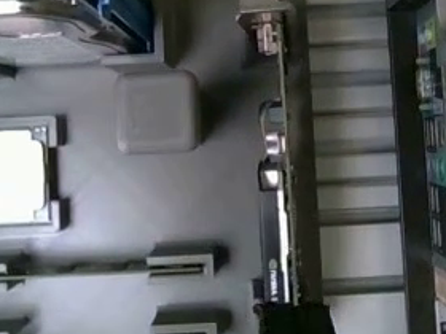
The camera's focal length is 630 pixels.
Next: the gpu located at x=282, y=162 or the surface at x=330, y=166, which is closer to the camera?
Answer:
the gpu located at x=282, y=162
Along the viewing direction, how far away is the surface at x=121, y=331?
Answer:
approx. 36.9 cm
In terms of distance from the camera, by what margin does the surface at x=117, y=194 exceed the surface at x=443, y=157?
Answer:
approx. 5.1 cm
